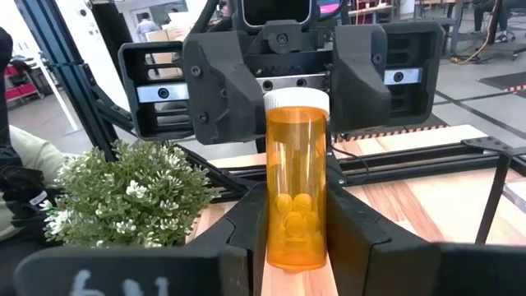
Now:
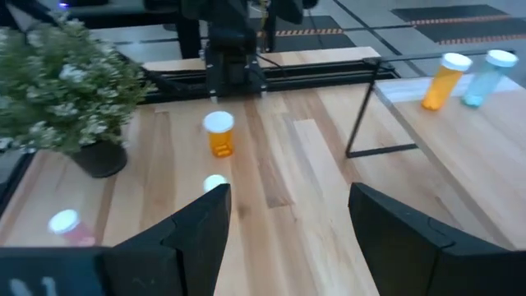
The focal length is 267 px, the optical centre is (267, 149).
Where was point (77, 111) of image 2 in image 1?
[136, 227]
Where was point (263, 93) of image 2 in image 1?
[340, 189]
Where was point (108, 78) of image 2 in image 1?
[172, 189]
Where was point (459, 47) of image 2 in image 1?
out of view
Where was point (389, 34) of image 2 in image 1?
[483, 104]
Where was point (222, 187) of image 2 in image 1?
on the gripper
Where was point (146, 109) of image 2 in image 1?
[216, 209]
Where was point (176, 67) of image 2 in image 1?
[249, 162]
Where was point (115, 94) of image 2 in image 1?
[176, 206]
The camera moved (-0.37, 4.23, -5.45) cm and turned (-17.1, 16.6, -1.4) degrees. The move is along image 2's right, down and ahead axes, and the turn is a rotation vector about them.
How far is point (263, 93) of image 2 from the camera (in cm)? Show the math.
In image 1: (340, 189)
Lens distortion: small
Corrected for the turn = (340, 189) rotated by (17.1, -16.6, 1.4) degrees = (260, 109)
Shift in y = 109 - 93 = 16 px
Pixels from centre = 109 - 149 = -40 px
Depth = (focal length · move down - pixels from centre · move ahead) / shift = (267 · 4.23 - (-40) · (-5.45)) / 16 = (1129.41 - 218) / 16 = 911.41 / 16 = 57.0 cm
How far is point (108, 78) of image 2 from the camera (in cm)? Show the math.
In image 1: (172, 189)
Lens distortion: small
Corrected for the turn = (172, 189) rotated by (17.1, -16.6, 1.4) degrees = (71, 104)
Shift in x = 71 - 108 = -37 px
Pixels from centre = 71 - 267 = -196 px
Depth = (focal length · move right - pixels from centre · move ahead) / shift = (267 · (-0.37) - (-196) · (-5.45)) / (-37) = (-98.79 - 1068.2) / (-37) = -1166.99 / (-37) = 31.5 cm
